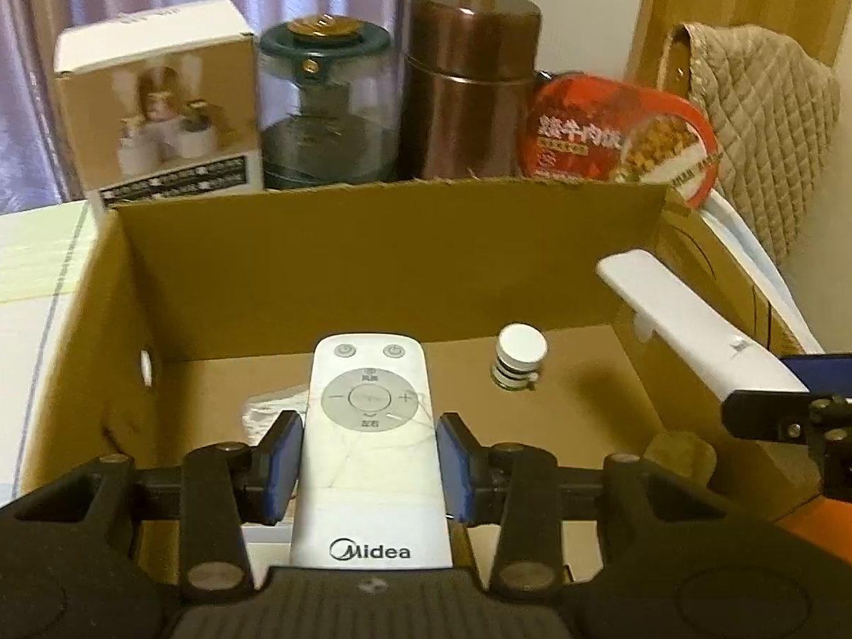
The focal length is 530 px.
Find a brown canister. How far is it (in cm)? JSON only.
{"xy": [472, 82], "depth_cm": 38.1}
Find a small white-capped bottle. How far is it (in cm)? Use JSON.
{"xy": [518, 357], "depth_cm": 31.3}
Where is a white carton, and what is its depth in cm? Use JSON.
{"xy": [157, 103], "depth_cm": 30.6}
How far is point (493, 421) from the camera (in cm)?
31.7
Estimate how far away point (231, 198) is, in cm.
25.8
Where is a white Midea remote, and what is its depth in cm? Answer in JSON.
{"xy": [372, 448], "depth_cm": 13.5}
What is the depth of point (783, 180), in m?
0.608
